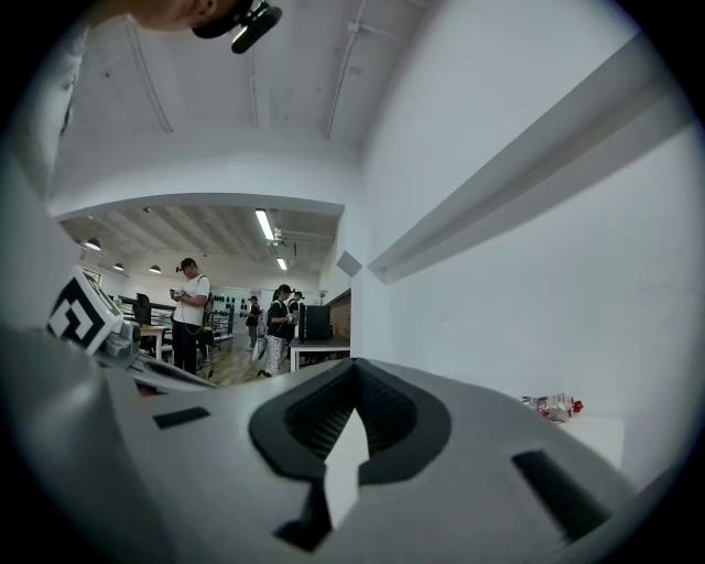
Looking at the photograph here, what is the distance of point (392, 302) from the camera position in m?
1.211

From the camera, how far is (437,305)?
30.14 inches

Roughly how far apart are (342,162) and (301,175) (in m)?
0.515

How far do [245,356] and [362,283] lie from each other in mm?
4119

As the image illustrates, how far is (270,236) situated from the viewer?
11.747 feet

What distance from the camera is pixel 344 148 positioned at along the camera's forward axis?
68.22 inches

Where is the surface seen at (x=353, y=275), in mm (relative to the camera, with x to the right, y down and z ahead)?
(-1, -27, 1657)

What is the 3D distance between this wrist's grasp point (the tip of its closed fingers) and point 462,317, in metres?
0.697

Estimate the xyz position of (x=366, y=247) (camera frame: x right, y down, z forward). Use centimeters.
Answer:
(11.2, -26.7, 139.6)

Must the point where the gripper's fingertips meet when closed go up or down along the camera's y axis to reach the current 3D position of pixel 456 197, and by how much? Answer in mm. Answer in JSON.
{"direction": "up", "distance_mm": 353}

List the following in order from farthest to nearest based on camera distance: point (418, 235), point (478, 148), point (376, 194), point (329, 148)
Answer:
point (329, 148)
point (376, 194)
point (418, 235)
point (478, 148)

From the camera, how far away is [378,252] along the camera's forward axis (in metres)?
1.133

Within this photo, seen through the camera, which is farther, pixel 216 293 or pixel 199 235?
pixel 216 293

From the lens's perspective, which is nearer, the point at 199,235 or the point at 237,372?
the point at 237,372

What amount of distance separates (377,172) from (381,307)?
110.7 cm

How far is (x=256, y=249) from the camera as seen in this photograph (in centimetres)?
527.5

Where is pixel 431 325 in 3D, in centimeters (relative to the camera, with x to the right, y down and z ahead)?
(40.4, 24.3, 79.9)

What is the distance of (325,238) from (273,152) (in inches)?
90.88

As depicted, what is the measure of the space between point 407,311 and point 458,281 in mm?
441

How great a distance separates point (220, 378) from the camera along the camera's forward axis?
6.599 ft

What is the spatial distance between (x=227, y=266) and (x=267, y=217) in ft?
11.935

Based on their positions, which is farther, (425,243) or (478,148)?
(425,243)

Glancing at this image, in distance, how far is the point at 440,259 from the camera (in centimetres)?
77.0

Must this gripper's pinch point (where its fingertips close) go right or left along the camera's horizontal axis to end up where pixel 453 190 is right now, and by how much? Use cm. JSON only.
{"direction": "right", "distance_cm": 36.1}

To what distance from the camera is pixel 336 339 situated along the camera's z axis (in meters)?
2.452

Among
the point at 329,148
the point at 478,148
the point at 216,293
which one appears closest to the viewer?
the point at 478,148

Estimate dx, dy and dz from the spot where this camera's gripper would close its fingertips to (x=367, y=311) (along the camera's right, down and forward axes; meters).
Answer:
(0.117, 0.198, 1.156)
